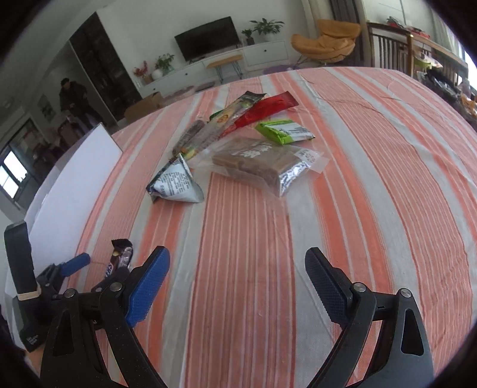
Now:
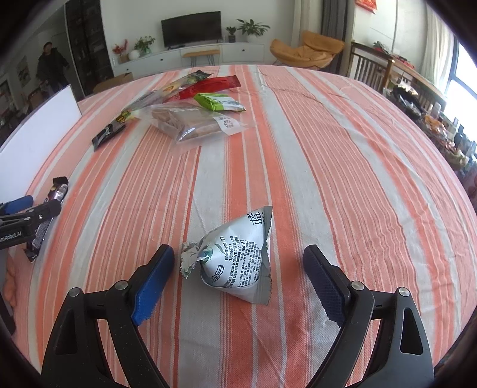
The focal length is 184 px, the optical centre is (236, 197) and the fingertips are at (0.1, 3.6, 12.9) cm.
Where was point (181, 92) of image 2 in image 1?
[237, 120]
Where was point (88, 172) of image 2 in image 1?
[153, 230]
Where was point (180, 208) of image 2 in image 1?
[283, 278]
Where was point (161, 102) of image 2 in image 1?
[218, 136]
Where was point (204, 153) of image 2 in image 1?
[292, 204]
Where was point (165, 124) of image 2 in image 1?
[237, 171]
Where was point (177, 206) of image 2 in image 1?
[280, 275]
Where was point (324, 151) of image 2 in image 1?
[402, 182]
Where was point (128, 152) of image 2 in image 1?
[198, 206]
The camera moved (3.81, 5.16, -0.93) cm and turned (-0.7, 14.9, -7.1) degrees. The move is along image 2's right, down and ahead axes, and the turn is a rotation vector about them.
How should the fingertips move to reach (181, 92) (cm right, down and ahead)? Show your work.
In image 1: (237, 120)
Lens distortion: too large to triangulate
Depth ≈ 24.5 cm
Right of the camera ≈ -8.6 cm
Down from the camera ≈ -16.5 cm
Offset = (right, down, depth) − fingertips = (-8.6, -16.5, 24.5) − (0.1, 3.6, 12.9) = (-8.7, -20.1, 11.6) cm
Is that point where the fingertips would close? no
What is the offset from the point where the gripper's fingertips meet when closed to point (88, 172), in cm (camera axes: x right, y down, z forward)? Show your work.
In image 1: (153, 230)
Lens distortion: too large to triangulate
Depth ≈ 17.3 cm
Right of the camera ≈ -18.4 cm
Down from the camera ≈ -3.1 cm
Offset = (right, down, depth) − fingertips = (-18.4, -3.1, 17.3) − (0.1, 3.6, 12.9) = (-18.5, -6.7, 4.4) cm
Is that point where the fingertips would close? no
